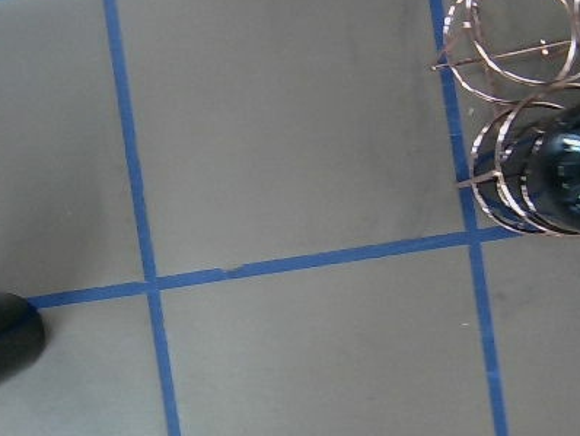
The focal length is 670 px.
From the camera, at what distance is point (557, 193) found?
34.9 cm

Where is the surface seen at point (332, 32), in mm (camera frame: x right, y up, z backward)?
(32, 139, -510)

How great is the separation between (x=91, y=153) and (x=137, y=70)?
73 mm

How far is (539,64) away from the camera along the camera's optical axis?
0.506m

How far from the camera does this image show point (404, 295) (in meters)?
0.509

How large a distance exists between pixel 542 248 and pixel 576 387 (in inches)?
4.20

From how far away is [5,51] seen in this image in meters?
0.513

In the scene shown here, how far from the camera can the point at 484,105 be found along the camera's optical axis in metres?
0.508

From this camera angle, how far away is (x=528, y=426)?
50.7 cm

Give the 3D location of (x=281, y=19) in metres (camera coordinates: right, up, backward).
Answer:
(-0.006, 0.149, -0.511)

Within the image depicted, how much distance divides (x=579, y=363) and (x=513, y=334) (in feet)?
0.174

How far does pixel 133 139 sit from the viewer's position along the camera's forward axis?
0.512 m

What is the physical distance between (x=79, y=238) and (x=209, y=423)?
0.174 metres

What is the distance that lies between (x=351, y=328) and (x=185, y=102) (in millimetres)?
213

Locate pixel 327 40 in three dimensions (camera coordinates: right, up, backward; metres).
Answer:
(0.028, 0.134, -0.510)

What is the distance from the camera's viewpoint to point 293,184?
1.674ft

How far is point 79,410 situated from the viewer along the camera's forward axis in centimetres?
51.3

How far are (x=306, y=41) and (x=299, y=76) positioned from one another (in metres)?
0.027
